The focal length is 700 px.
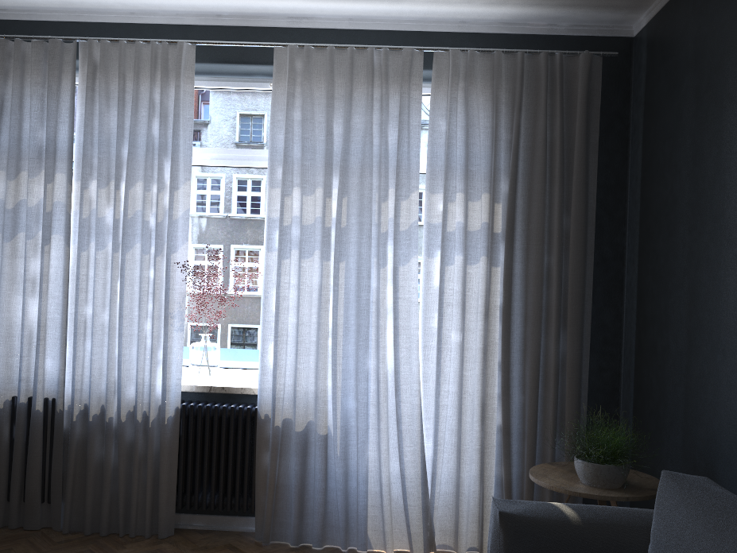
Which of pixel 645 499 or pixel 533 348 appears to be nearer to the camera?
pixel 645 499

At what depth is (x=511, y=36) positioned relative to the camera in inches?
161

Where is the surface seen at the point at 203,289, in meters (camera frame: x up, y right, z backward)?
(-0.07, -0.93, -3.98)

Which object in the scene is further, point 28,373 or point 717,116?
point 28,373

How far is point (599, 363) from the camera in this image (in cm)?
405

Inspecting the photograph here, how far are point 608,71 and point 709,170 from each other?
4.20ft

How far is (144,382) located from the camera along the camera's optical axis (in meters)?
3.94

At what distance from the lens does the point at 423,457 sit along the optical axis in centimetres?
387

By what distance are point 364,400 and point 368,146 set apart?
139 cm

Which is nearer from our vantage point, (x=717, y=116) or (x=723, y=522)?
(x=723, y=522)

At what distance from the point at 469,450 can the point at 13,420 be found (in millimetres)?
2572

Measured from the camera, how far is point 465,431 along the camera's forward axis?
151 inches

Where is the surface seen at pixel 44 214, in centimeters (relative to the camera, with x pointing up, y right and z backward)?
(35, -182, -396)

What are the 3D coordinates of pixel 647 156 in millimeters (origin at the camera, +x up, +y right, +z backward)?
(641, 1496, -3782)

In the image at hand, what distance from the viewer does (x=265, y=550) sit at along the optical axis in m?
3.79

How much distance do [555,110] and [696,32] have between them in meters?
0.84

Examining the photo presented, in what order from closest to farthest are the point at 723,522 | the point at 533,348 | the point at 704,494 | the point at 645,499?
the point at 723,522 < the point at 704,494 < the point at 645,499 < the point at 533,348

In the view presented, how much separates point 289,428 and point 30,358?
1.53 metres

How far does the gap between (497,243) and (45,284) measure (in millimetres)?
2531

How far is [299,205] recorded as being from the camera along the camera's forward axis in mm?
3945

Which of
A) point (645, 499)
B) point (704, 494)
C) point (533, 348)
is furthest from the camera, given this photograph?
point (533, 348)

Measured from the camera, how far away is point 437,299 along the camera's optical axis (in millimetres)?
3905

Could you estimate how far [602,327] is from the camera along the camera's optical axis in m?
4.05
